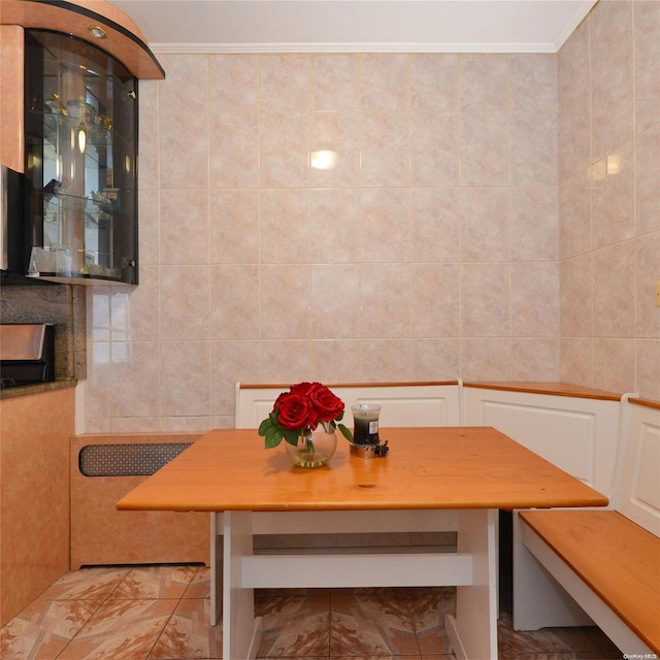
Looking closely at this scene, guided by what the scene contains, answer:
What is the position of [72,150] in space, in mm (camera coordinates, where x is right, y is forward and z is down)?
(-1198, 2057, -838)

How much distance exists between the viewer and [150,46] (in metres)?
2.39

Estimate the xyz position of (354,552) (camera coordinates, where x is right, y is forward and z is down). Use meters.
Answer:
(0.12, 2.27, 1.14)

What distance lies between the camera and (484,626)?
1.37 m

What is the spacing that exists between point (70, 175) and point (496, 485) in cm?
218

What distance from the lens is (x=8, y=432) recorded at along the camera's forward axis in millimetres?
1901

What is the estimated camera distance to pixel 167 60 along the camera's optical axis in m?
2.40

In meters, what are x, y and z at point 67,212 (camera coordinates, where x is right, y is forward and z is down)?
(-1.21, 2.04, -0.54)

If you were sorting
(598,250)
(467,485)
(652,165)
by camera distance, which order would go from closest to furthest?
(467,485)
(652,165)
(598,250)

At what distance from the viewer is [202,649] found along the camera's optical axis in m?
1.68

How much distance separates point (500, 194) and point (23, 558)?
9.60ft

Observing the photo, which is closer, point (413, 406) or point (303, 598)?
point (303, 598)

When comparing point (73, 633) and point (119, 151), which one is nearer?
point (73, 633)

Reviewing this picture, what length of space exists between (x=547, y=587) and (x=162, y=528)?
1817mm

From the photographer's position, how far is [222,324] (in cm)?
241

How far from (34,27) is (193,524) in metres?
2.49

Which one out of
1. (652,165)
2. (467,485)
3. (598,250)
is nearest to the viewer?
(467,485)

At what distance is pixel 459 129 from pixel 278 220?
1.11 meters

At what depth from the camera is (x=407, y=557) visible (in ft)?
4.89

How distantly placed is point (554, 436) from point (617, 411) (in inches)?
11.8

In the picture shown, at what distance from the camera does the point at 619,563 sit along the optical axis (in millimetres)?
1292

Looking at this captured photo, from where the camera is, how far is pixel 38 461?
209 centimetres
